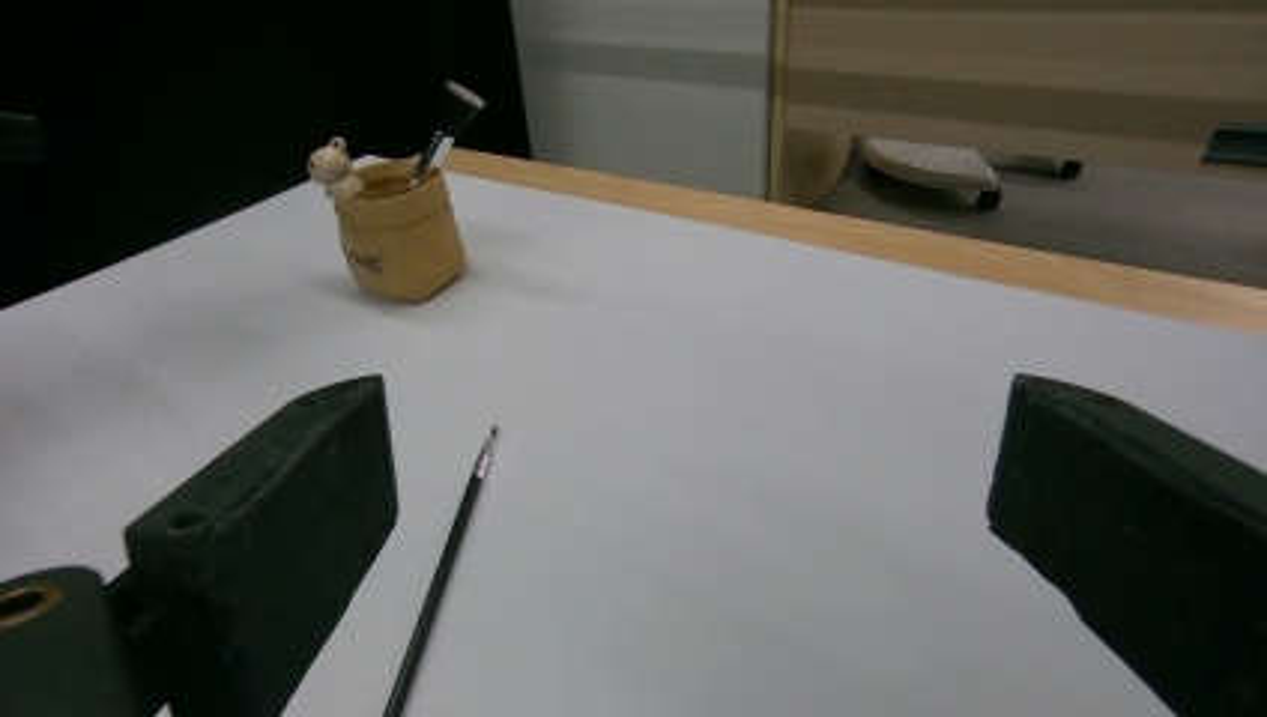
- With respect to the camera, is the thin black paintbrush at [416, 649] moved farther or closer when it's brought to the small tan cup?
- Farther.
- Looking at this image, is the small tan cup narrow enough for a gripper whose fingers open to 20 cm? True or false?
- True.
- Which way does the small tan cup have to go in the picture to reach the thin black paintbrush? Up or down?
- Down.
